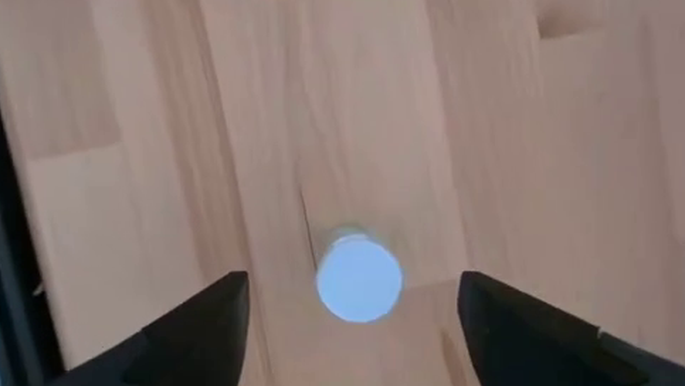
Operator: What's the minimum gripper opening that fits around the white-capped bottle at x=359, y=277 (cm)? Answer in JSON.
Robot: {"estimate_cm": 2.7}
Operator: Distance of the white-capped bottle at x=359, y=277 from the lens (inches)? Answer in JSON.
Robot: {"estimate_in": 5.7}
